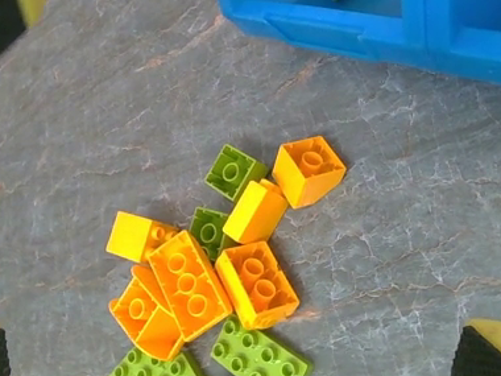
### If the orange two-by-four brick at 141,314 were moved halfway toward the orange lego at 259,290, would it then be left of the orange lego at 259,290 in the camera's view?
yes

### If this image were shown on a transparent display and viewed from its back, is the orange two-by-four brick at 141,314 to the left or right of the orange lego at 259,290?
right

